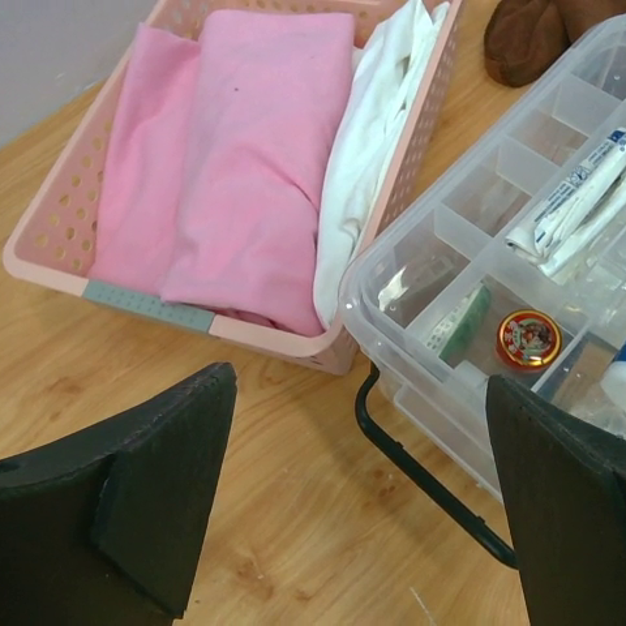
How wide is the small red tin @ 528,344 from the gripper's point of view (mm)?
24mm.

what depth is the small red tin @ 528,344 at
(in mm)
201mm.

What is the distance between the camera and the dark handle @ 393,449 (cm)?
28.7cm.

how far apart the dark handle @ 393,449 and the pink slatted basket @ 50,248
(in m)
0.244m.

